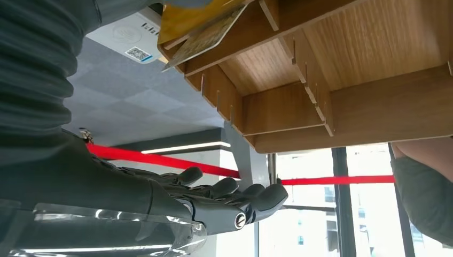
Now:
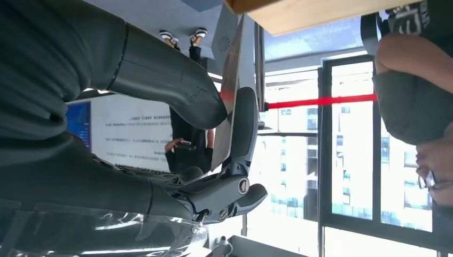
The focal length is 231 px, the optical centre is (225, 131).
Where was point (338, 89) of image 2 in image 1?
[353, 161]
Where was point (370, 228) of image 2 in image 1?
out of view
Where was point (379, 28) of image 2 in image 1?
hidden
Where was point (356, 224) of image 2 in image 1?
out of view
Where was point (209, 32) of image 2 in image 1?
hidden
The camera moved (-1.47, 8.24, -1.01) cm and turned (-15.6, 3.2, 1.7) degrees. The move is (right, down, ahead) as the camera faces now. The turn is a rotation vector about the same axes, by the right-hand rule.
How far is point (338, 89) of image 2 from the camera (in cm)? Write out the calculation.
Match in image 1: (353, 161)
Lens distortion: small
Without the rotation = (353, 161) rotated by (15.6, -3.2, -1.7) degrees = (337, 94)
Disparity in y = 94 - 89 = 5 px, too small to triangulate
Depth by eye ≈ 348.3 cm
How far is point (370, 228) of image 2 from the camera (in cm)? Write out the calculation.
Match in image 1: out of view, so can't triangulate
Depth by eye ≈ 313.6 cm
